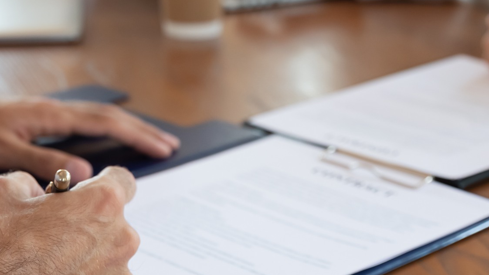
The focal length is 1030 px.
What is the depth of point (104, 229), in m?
0.608
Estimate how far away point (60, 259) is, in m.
0.588
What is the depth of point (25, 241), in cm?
59.1
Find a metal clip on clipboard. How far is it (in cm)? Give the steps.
Pixel: (376, 167)
Endpoints: (323, 153), (430, 182)
Size in the image = √((430 − 323)² + (182 − 153)²) = 111 px
Physical size ≈ 8.5 cm
Depth = focal length × physical size ÷ size in the image = 1030 × 8.5 ÷ 111 = 78.9 cm
